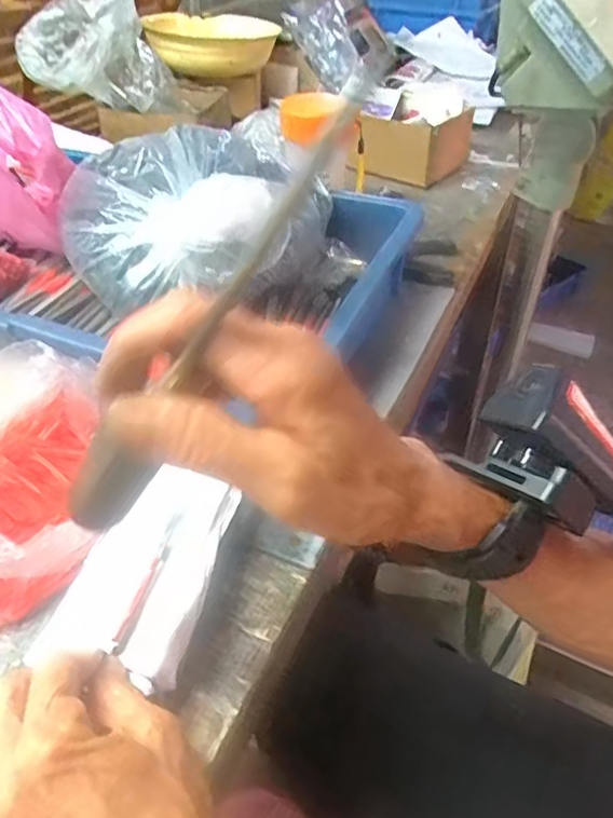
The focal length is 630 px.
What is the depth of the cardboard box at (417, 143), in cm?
80.5
